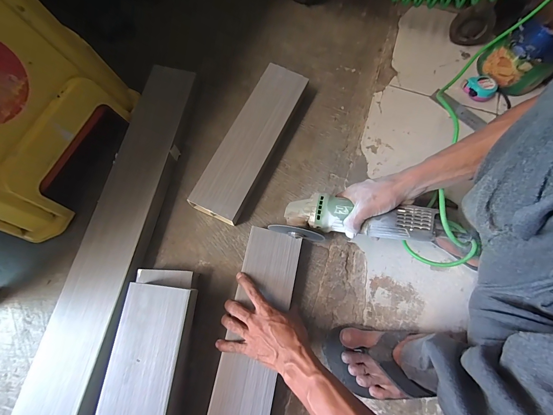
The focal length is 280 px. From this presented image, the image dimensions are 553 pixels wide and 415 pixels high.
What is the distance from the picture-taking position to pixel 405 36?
0.734 metres

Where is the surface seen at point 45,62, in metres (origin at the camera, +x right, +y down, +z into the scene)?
(-0.352, -0.221, 0.424)

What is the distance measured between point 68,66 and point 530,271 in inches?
28.54

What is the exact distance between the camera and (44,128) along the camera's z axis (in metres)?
0.454

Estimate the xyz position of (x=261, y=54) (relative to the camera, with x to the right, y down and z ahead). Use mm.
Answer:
(-39, -388, 707)

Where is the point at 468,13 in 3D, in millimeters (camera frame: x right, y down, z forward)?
(455, -460, 660)

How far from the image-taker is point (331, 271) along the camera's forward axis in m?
0.566

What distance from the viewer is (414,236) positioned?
16.92 inches

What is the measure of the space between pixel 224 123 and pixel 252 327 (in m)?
0.440

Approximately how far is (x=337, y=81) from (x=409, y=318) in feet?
1.825

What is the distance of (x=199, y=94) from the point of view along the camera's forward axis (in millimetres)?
669

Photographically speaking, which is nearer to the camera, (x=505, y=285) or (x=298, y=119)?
(x=505, y=285)

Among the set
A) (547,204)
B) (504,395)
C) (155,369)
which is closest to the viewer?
(504,395)

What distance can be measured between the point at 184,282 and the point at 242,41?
616 mm

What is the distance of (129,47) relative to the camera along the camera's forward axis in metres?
0.709

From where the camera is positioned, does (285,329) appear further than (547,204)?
Yes

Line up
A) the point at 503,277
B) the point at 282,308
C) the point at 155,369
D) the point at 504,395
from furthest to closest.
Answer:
the point at 282,308
the point at 155,369
the point at 503,277
the point at 504,395

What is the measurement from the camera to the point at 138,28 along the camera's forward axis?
27.91 inches

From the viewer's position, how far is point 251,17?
0.757m

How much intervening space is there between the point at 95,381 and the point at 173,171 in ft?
1.417

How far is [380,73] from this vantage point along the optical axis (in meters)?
0.706

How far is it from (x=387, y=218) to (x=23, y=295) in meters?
0.687

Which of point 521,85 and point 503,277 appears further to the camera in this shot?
point 521,85
